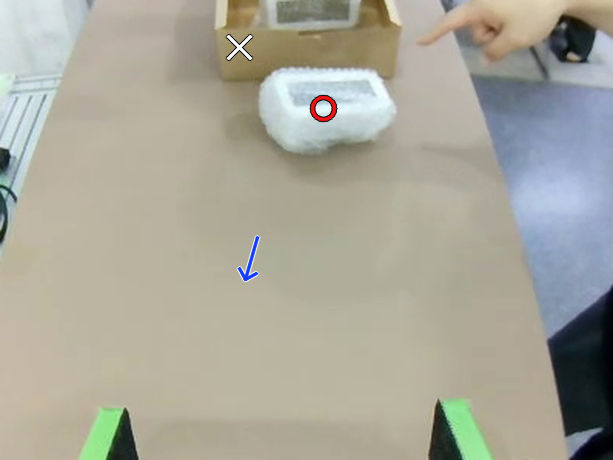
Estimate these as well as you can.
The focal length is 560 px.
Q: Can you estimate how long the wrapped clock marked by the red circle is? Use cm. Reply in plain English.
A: Around 16.0 centimetres, longest side.
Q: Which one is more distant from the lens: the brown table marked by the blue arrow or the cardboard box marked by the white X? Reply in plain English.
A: The cardboard box sits farther back.
